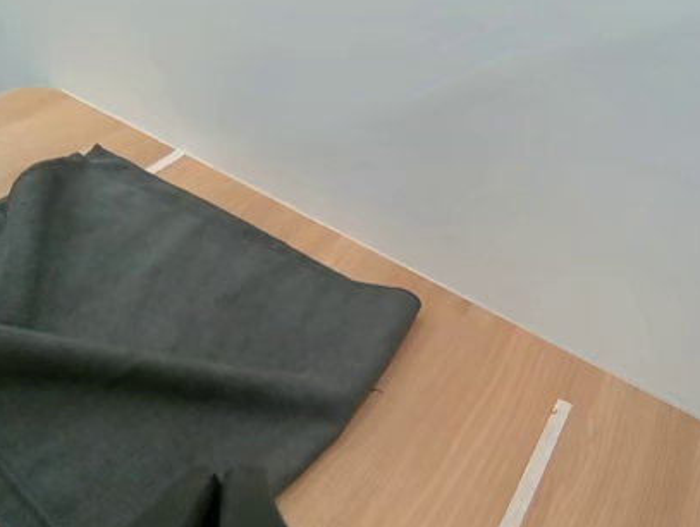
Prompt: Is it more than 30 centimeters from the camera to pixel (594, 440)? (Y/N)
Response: Y

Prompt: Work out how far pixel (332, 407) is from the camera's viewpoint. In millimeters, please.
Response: 484 millimeters

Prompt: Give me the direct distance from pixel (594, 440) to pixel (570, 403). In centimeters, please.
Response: 3.5 centimeters

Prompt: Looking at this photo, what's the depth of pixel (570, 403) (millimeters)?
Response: 540 millimeters

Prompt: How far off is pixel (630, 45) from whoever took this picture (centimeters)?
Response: 44.6 centimeters

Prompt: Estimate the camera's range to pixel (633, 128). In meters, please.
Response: 0.470 meters

